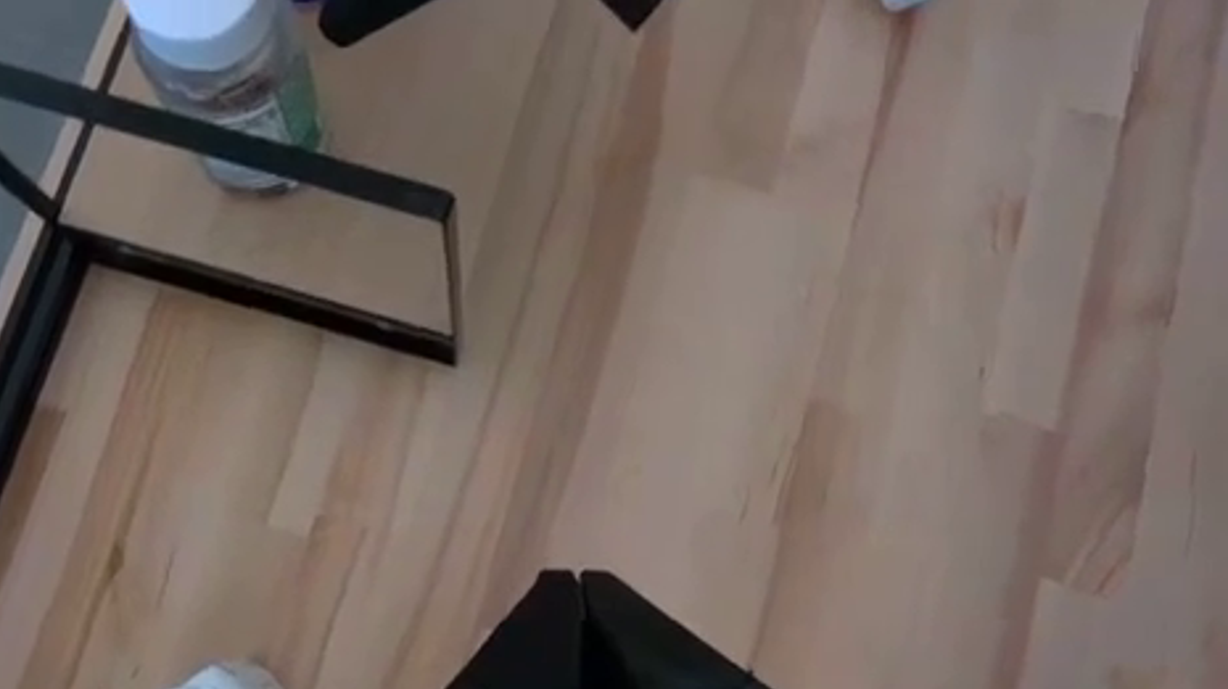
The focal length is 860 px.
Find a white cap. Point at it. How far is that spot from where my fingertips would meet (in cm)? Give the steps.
Where the fingertips would meet: pixel (589, 619), depth: about 11.0 cm
White cap: pixel (196, 35), depth: about 29.7 cm
Forward = object depth - fingertip depth = 29.7 - 11.0 = 18.7 cm
Right of the fingertips: about -12.0 cm
Down from the fingertips: about -17.1 cm
Total distance = sqrt(forward^2 + right^2 + down^2) = sqrt(18.7^2 + (-12.0)^2 + (-17.1)^2) = 28.0 cm
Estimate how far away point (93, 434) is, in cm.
43.3
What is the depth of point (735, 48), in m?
0.481
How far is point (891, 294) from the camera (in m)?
0.464
